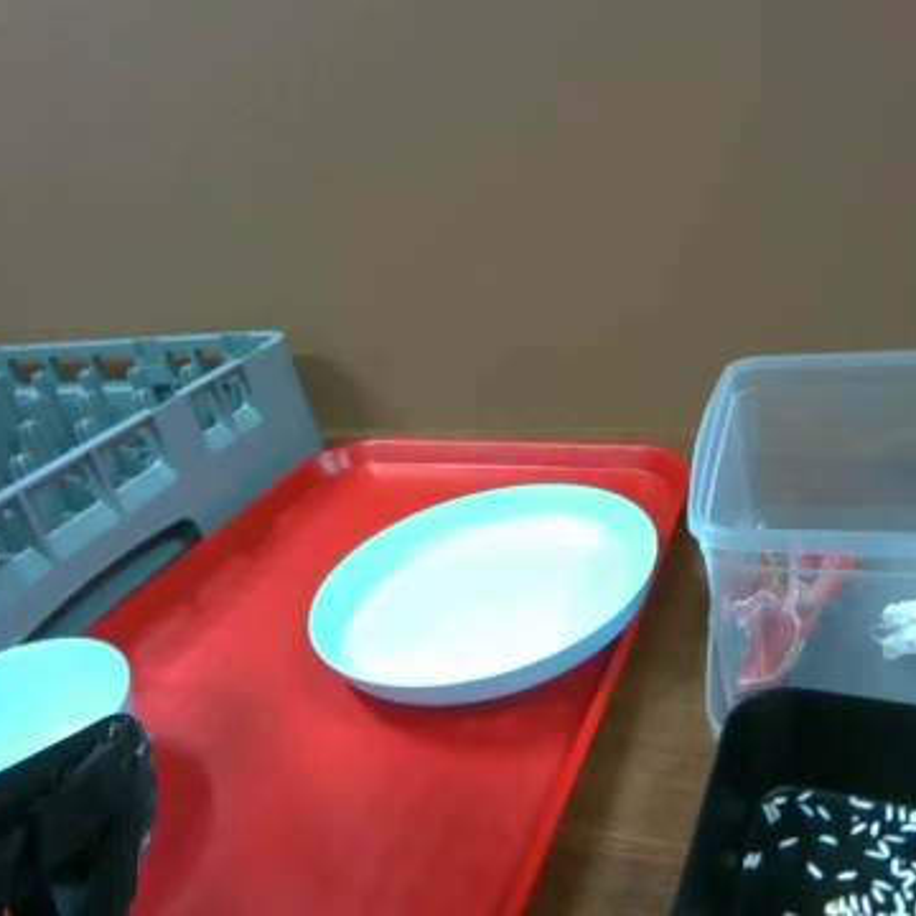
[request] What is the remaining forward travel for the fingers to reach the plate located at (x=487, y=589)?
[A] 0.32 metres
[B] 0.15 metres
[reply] A
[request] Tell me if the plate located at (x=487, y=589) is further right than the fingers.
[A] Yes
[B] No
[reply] B
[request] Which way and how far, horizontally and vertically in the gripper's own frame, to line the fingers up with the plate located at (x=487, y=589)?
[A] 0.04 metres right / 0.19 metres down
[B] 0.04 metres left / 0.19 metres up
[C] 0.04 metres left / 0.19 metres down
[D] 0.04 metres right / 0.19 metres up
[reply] C
